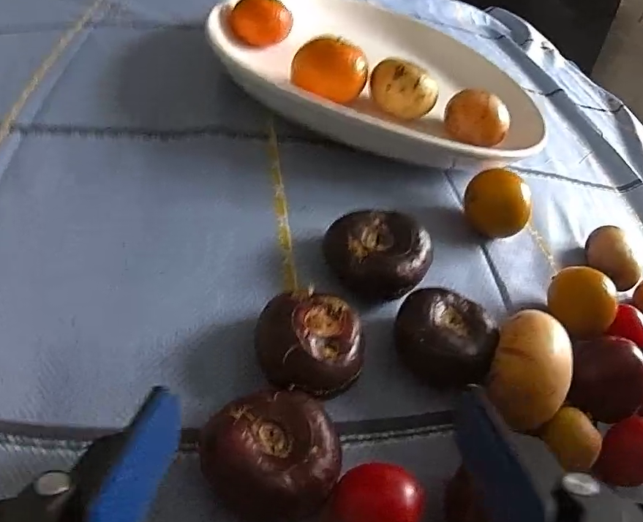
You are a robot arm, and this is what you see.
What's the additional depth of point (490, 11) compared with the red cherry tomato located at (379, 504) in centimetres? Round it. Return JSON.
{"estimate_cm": 56}

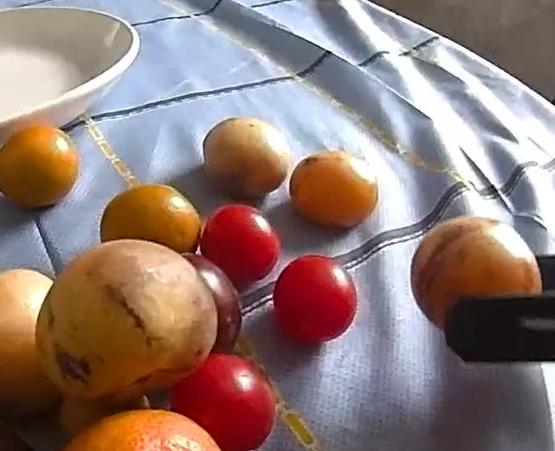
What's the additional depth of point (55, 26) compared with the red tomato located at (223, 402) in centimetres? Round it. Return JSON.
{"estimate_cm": 24}

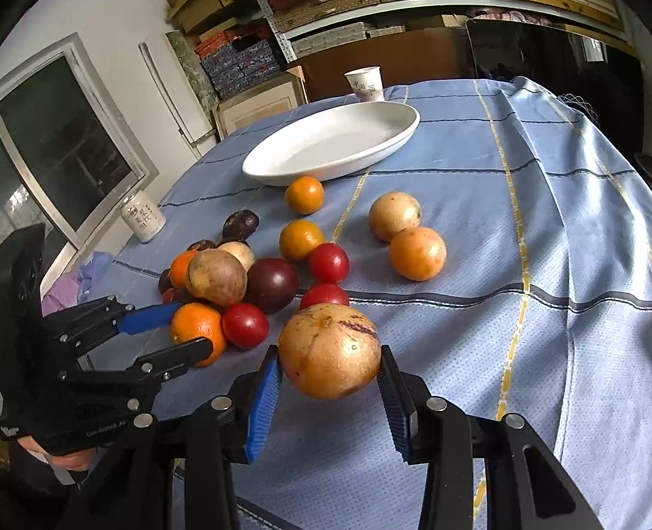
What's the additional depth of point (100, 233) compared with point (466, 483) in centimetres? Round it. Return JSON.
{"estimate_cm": 97}

